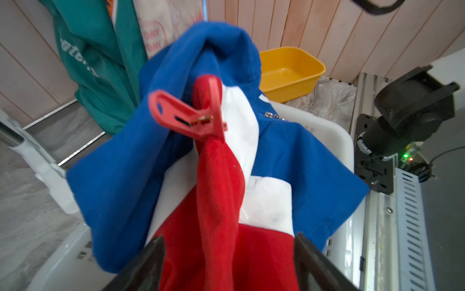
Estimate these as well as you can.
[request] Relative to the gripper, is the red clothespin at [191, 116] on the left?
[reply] yes
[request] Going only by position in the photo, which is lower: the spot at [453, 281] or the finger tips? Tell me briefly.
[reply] The spot at [453, 281] is lower in the photo.
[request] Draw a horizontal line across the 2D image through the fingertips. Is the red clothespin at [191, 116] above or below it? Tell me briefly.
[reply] In the 2D image, the red clothespin at [191, 116] is above the fingertips.
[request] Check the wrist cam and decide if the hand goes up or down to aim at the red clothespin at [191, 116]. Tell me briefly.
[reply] Move up in the image.
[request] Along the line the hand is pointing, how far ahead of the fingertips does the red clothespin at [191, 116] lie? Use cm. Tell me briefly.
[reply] 2.0 cm ahead.
